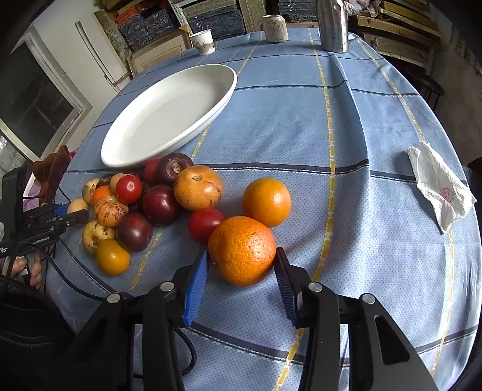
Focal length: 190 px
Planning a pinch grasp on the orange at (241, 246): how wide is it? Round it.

0.04 m.

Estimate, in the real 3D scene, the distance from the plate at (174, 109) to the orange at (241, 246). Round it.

0.28 m.

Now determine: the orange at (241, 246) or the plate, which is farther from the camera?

The plate.

